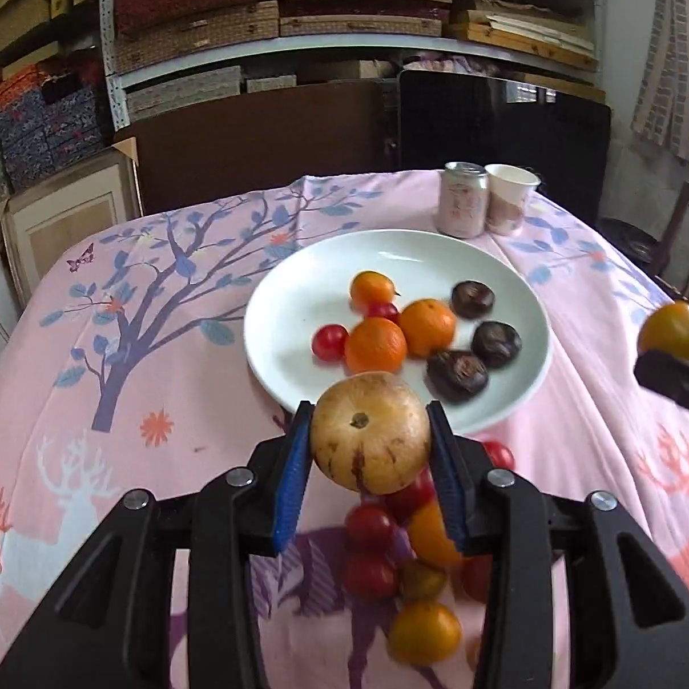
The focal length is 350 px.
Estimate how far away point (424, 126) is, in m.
0.979
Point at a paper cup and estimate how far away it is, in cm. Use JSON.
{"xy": [511, 185], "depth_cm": 38.8}
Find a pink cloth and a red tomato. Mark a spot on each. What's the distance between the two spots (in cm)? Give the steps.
Pink cloth: pixel (121, 383), depth ≈ 26.0 cm
Red tomato: pixel (327, 344), depth ≈ 26.1 cm
Gap in the image plane ≈ 19.8 cm
Depth gap = 26.1 − 26.0 = 0.1 cm
Distance = √(gap in the image plane² + depth gap²) = √(19.8² + 0.1²) = 19.8 cm
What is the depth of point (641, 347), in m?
0.121
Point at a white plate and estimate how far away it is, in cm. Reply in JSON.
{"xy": [302, 295], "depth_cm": 32.8}
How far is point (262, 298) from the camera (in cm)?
29.8
